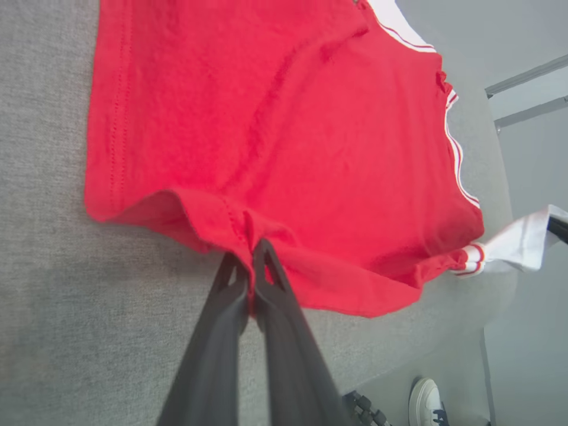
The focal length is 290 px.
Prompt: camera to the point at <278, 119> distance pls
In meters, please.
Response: 0.202 m.

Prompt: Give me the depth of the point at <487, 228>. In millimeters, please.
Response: 461 mm.

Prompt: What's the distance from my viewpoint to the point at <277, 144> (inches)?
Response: 7.8 in.

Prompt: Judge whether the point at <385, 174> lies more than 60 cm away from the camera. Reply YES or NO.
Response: NO.

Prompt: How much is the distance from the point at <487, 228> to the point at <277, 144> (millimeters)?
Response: 414 mm.

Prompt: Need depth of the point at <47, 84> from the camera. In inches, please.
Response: 4.9 in.

